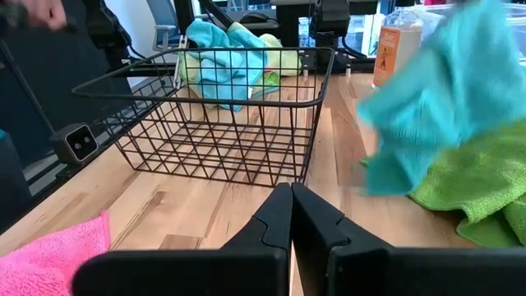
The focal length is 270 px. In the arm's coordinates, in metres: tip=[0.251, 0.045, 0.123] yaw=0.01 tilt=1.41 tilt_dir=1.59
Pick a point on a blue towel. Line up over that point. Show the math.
Blue towel: at (454, 94)
Going straight down, the gripper lands: below the image
Gap right in the image ≈ 0.163 m
Gap up in the image ≈ 0.154 m
Image right, in the arm's axes = (cos(yaw), sin(yaw)) = (cos(0.01), sin(0.01)) = (1.000, 0.010)
Image up, in the arm's axes = (-sin(yaw), cos(yaw)) = (-0.010, 1.000)
Move = gap right × image right + gap up × image up = 0.163 × (1.000, 0.010) + 0.154 × (-0.010, 1.000) = (0.161, 0.156) m
New position = tip + move = (0.251, 0.045) + (0.161, 0.156) = (0.412, 0.201) m
Length of the move = √(0.161² + 0.156²) = 0.224 m
Lined up to begin with (within 0.02 m)? 0.224 ≥ 0.02, so no
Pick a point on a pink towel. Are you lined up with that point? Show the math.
Pink towel: at (39, 267)
Going straight down, the gripper lands: below the image
Gap right in the image ≈ -0.215 m
Gap up in the image ≈ 0.060 m
Image right, in the arm's axes = (cos(yaw), sin(yaw)) = (cos(0.01), sin(0.01)) = (1.000, 0.010)
Image up, in the arm's axes = (-sin(yaw), cos(yaw)) = (-0.010, 1.000)
Move = gap right × image right + gap up × image up = -0.215 × (1.000, 0.010) + 0.060 × (-0.010, 1.000) = (-0.216, 0.058) m
New position = tip + move = (0.251, 0.045) + (-0.216, 0.058) = (0.035, 0.103) m
Length of the move = √((-0.216)² + 0.058²) = 0.224 m
Lined up (within 0.02 m)? 0.224 ≥ 0.02, so no
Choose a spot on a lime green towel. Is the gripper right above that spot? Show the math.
Lime green towel: at (473, 182)
Going straight down, the gripper lands: below the image
Gap right in the image ≈ 0.200 m
Gap up in the image ≈ 0.139 m
Image right, in the arm's axes = (cos(yaw), sin(yaw)) = (cos(0.01), sin(0.01)) = (1.000, 0.010)
Image up, in the arm's axes = (-sin(yaw), cos(yaw)) = (-0.010, 1.000)
Move = gap right × image right + gap up × image up = 0.200 × (1.000, 0.010) + 0.139 × (-0.010, 1.000) = (0.199, 0.141) m
New position = tip + move = (0.251, 0.045) + (0.199, 0.141) = (0.450, 0.186) m
Length of the move = √(0.199² + 0.141²) = 0.244 m
Lined up (within 0.02 m)? 0.244 ≥ 0.02, so no
